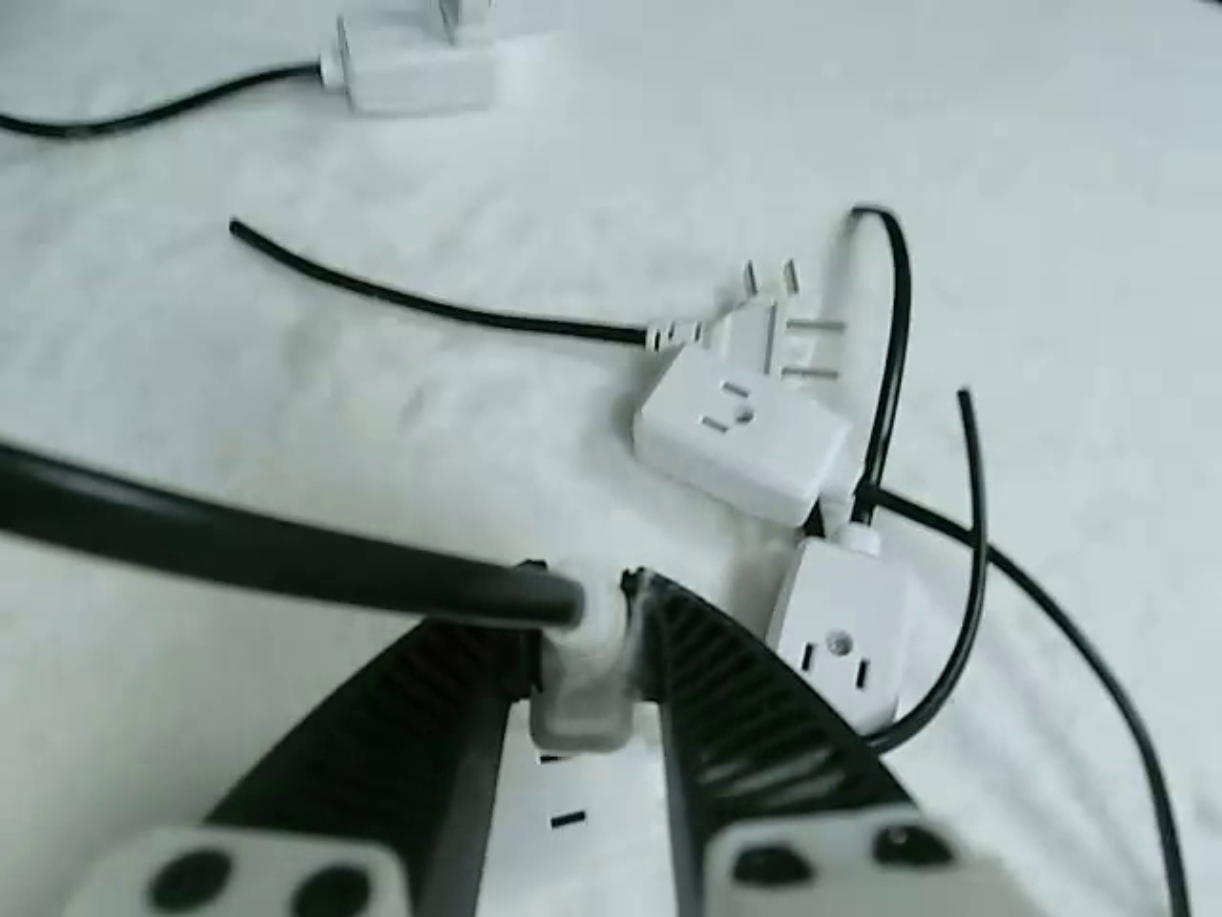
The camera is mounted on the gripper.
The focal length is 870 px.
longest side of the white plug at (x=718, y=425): 2 inches
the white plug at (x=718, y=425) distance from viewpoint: 9 inches
